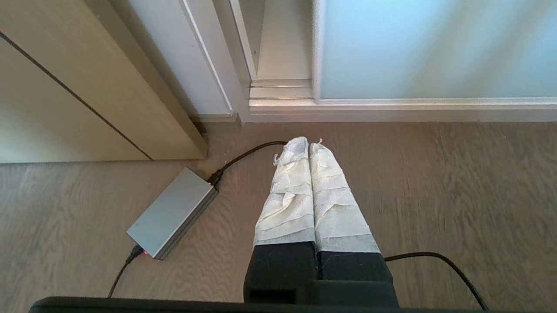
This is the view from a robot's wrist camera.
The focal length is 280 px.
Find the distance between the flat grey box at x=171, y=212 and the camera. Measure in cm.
around 67.7 centimeters
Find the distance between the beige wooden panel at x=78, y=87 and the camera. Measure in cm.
around 49.1 centimeters
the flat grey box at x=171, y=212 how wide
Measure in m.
around 0.110 meters
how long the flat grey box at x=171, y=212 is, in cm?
around 20.7 centimeters
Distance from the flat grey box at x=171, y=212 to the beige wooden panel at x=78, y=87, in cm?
around 32.8 centimeters
